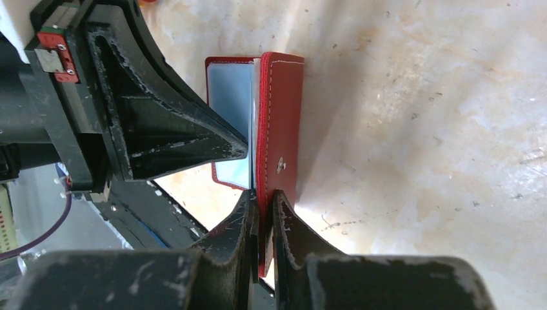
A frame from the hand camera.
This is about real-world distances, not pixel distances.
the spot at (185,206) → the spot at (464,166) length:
243 mm
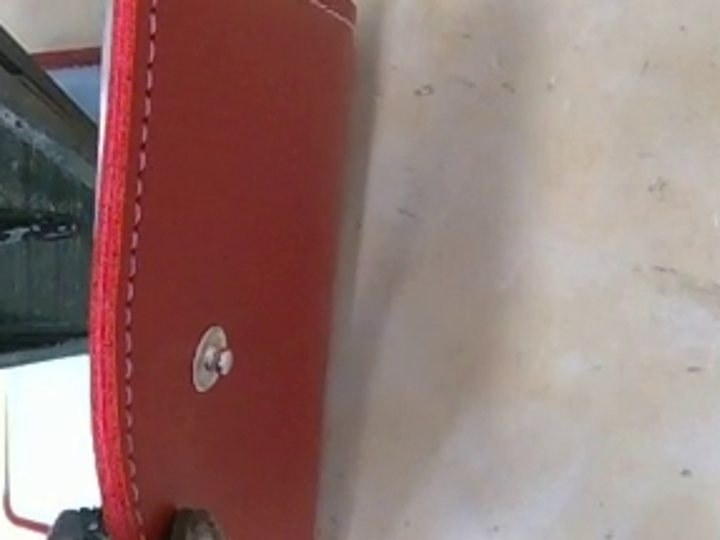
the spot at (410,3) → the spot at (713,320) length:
69 mm
